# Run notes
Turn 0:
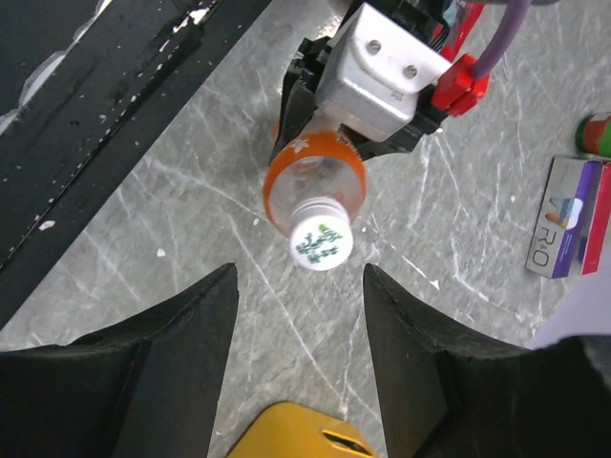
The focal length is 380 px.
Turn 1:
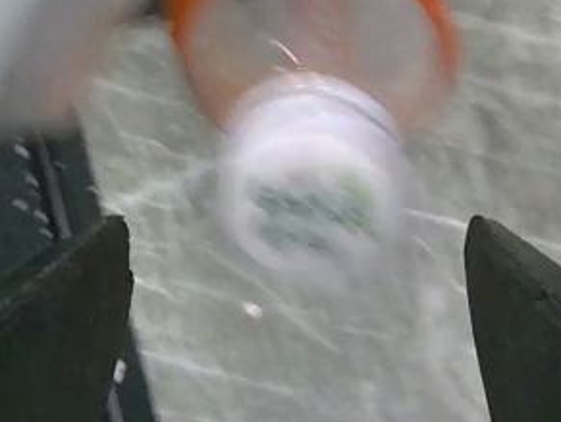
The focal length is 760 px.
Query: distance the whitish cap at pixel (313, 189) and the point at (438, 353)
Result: 33 cm
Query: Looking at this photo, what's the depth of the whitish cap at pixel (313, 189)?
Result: 12 cm
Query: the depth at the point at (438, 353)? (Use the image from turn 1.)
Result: 43 cm
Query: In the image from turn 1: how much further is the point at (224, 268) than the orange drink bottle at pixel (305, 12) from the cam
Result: 29 cm
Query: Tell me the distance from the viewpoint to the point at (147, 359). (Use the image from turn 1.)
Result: 46 cm
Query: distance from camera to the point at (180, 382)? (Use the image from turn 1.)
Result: 46 cm
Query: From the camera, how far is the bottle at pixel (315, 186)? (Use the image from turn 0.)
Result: 19 cm
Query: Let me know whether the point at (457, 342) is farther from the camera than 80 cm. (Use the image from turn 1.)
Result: Nope
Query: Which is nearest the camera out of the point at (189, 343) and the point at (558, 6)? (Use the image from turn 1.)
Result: The point at (558, 6)
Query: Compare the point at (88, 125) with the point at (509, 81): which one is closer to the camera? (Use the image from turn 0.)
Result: The point at (88, 125)
